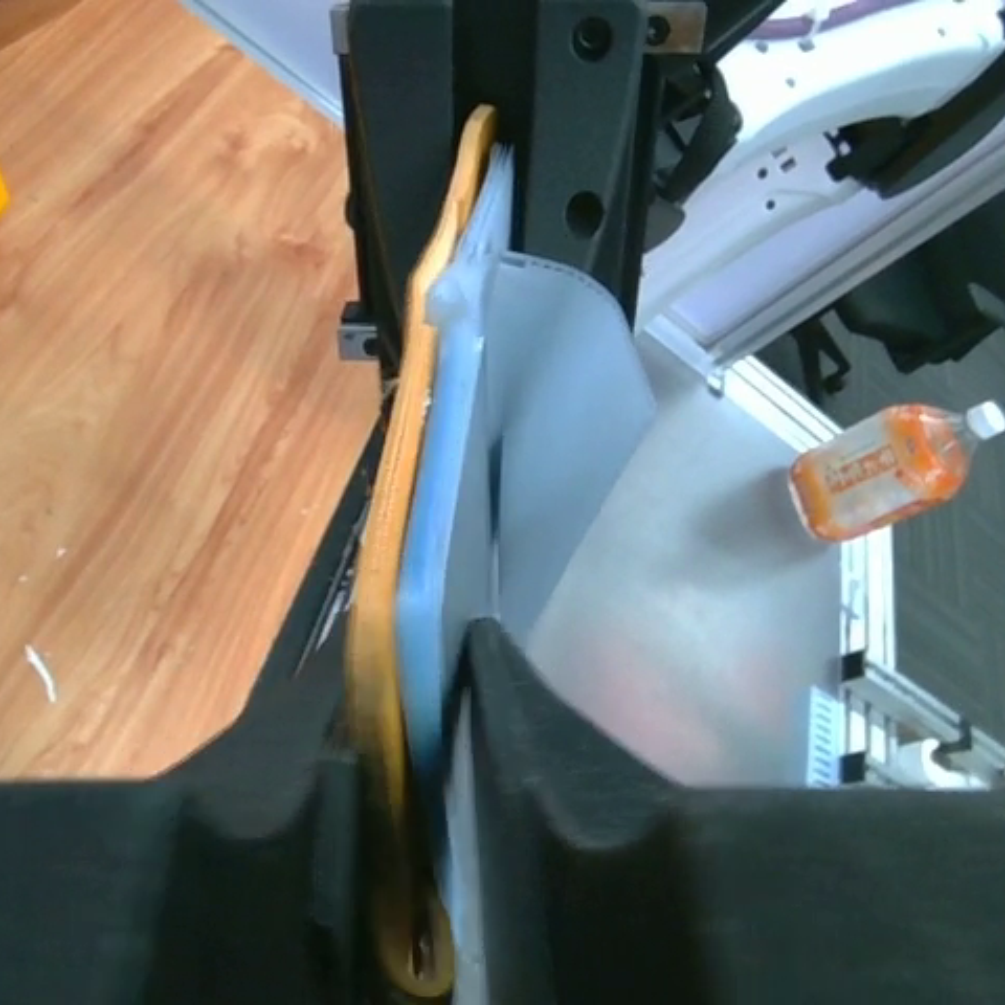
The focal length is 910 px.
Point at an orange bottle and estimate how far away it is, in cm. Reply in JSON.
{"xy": [888, 470], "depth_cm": 86.3}
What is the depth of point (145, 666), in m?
0.52
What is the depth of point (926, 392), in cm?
318.9
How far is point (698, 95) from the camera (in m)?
0.30
